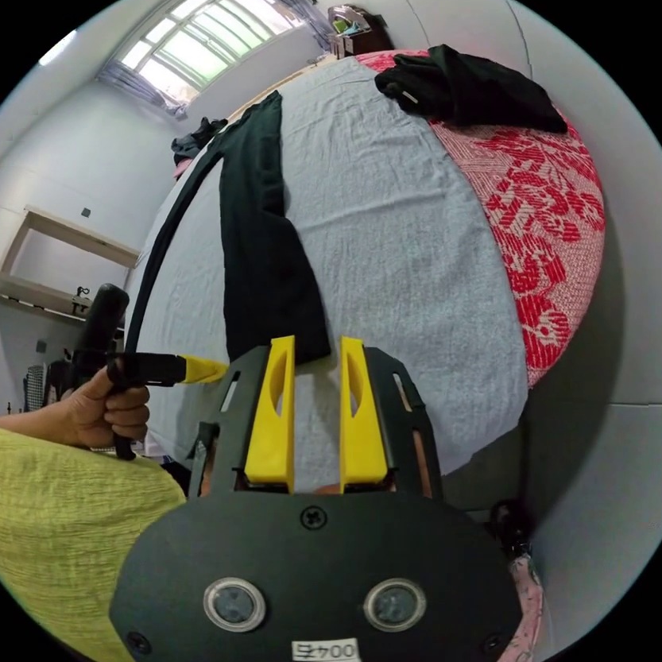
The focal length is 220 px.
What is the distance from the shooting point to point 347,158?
0.879 ft

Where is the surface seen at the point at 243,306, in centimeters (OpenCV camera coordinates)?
(-11.3, -3.4, 27.3)

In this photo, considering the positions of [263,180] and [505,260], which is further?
[263,180]

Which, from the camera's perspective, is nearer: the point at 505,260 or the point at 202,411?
the point at 505,260

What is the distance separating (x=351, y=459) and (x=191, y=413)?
1.079 ft

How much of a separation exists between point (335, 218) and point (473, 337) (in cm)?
19.5

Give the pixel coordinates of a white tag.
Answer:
(412, 98)

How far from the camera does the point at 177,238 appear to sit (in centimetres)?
50.4

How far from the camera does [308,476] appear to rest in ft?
0.597

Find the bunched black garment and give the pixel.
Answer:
(466, 90)

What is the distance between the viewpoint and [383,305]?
0.194 m

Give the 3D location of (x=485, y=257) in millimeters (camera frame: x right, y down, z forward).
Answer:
(133, -65, 159)

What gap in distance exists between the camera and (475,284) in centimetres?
16.0

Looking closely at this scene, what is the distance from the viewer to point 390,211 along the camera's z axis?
0.704 feet

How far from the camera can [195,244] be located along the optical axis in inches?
16.46

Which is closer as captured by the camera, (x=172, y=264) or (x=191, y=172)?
(x=172, y=264)

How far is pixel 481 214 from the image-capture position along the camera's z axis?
6.58 inches

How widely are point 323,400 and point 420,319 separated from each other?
111 mm

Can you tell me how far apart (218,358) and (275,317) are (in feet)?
0.369
